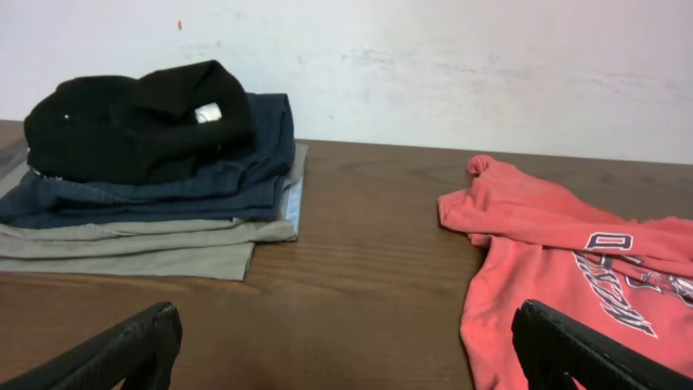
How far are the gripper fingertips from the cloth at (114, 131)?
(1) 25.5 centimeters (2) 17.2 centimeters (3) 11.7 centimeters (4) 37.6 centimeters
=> (4)
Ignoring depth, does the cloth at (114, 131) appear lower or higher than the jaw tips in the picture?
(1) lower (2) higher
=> (2)
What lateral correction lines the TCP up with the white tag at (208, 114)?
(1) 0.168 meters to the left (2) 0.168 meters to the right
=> (1)
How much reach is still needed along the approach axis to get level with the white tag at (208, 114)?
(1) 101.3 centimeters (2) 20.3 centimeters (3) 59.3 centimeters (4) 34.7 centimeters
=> (4)
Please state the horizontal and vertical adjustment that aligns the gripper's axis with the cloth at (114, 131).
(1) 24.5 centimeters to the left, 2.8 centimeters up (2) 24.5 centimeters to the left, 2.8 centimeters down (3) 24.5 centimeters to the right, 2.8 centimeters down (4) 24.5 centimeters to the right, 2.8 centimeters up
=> (2)
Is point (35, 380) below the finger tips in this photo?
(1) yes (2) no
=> (1)
